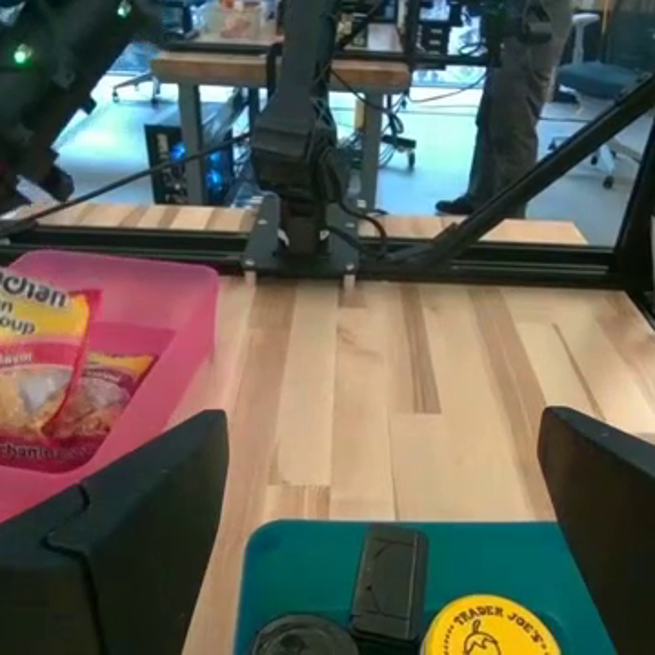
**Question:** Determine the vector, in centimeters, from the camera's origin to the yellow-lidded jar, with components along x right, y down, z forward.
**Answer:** (5.3, 10.7, 21.3)

